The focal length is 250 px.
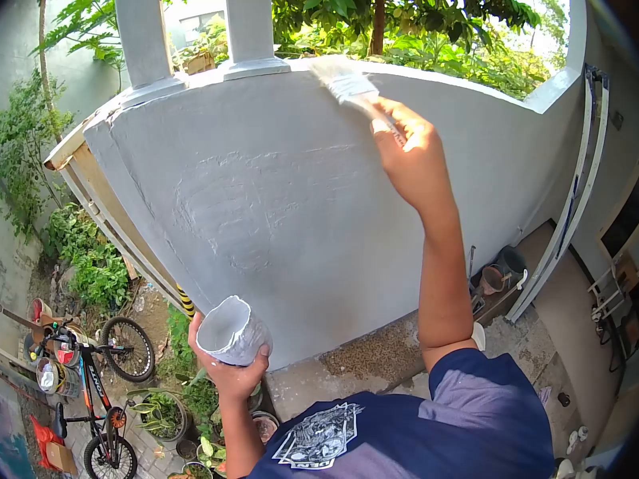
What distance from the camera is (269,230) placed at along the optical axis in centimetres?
50.1

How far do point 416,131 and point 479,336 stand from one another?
6.143 ft

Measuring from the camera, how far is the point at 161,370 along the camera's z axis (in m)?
1.287

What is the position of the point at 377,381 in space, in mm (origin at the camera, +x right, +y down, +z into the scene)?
(381, 900, 1351)

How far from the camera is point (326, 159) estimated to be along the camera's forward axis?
0.429m

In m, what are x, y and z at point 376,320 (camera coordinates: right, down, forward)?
(0.377, 0.527, 1.513)

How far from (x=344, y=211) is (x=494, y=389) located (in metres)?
0.473

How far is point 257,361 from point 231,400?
0.298 feet

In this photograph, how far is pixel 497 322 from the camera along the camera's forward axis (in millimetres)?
1569

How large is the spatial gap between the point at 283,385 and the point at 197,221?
1298 mm

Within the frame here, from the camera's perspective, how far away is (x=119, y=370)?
957mm

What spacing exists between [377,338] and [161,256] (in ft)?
4.859

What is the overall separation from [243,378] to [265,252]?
0.295 metres

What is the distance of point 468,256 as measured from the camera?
123.7 centimetres

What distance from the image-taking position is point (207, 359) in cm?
29.6

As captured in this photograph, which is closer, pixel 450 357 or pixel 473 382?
pixel 473 382

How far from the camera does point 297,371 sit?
1368 mm

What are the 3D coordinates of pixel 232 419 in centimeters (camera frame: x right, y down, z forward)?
(-13.7, 29.6, 30.4)

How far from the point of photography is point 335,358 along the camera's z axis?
143.4cm
